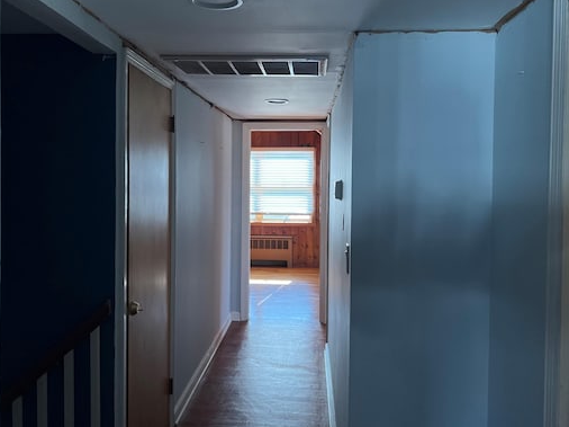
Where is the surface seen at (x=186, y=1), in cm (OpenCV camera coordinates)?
(-32, -68, 153)

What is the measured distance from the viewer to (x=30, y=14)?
1.49 meters

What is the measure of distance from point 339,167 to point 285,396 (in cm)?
164

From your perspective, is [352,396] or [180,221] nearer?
[352,396]

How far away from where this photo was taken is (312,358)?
404cm

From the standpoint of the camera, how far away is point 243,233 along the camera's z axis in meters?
5.03

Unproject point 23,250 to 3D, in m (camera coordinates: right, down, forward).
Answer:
(-1.13, 0.16, 2.08)

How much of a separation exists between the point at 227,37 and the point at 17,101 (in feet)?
3.11

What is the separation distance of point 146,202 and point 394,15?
1434mm

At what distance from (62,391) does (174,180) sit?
1265 millimetres

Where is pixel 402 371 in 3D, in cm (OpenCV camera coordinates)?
(45, 60, 189)

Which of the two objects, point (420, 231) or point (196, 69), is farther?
point (196, 69)

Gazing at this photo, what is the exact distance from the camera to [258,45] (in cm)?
206

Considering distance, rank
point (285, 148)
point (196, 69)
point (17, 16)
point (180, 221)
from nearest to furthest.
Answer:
point (17, 16) → point (196, 69) → point (180, 221) → point (285, 148)

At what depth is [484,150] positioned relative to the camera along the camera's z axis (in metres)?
1.81

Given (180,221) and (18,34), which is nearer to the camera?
(18,34)

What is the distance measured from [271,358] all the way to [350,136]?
8.48ft

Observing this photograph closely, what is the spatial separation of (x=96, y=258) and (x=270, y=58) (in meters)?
1.19

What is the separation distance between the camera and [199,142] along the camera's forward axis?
137 inches

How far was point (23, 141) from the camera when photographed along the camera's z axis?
2.06 m

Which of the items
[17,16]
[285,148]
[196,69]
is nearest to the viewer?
[17,16]

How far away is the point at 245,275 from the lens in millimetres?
5049

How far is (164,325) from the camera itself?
2.77 metres
